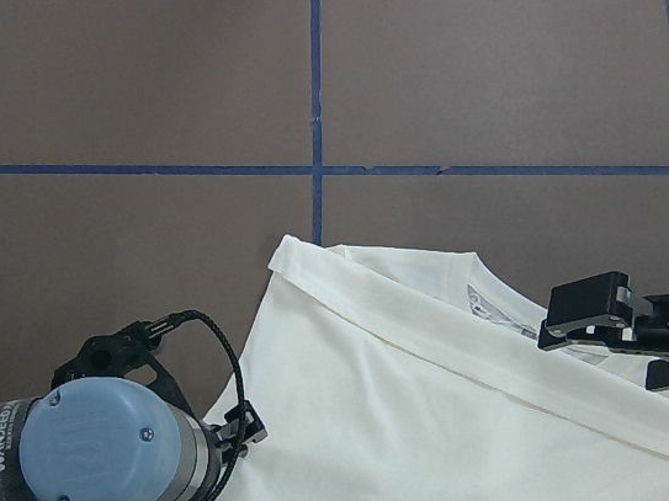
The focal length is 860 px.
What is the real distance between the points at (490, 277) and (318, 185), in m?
0.200
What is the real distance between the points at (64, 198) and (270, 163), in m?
0.215
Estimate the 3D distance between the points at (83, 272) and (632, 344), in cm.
54.8
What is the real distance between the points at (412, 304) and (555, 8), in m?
0.402
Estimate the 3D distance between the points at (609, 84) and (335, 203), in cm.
33.1
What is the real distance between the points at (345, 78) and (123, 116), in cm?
24.3
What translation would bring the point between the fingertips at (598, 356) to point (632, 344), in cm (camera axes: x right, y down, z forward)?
-0.4, -1.5, -8.2
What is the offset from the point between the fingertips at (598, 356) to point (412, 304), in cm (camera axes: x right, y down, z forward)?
-11.2, -2.9, 22.2
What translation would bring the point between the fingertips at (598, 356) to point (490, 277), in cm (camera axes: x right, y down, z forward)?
-3.1, -5.5, 24.8
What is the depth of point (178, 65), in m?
0.941
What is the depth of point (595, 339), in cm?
54.5
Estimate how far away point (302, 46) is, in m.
0.953
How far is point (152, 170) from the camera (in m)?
0.899
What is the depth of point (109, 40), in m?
0.955
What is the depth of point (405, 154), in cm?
90.2
